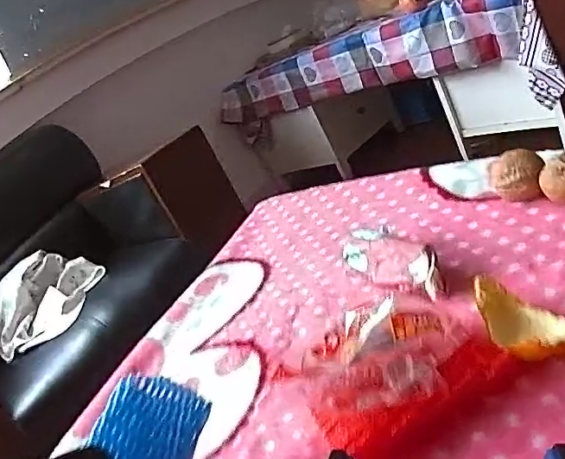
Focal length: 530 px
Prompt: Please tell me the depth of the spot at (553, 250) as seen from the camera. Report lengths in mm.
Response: ~281 millimeters.

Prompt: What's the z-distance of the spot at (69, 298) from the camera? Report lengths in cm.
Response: ~118.8 centimeters.

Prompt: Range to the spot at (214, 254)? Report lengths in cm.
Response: ~124.4 centimeters.

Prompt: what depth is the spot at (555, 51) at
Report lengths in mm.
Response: ~1208 millimeters.

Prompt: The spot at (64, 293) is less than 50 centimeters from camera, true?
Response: No.

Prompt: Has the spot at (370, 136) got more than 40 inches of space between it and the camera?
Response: Yes.

